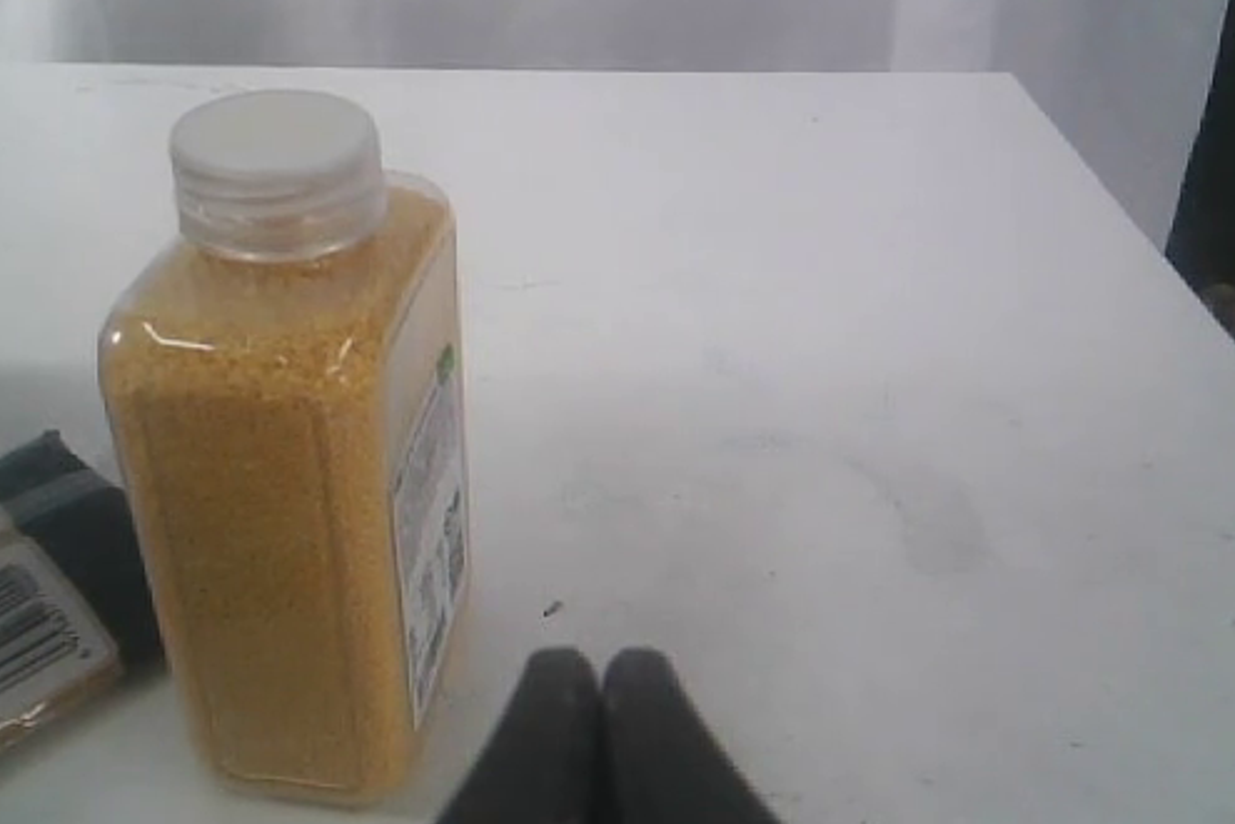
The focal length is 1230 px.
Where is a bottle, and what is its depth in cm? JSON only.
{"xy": [295, 475], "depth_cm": 24.1}
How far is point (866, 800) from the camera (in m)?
0.310
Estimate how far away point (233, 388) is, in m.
0.232
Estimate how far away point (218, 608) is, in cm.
26.5
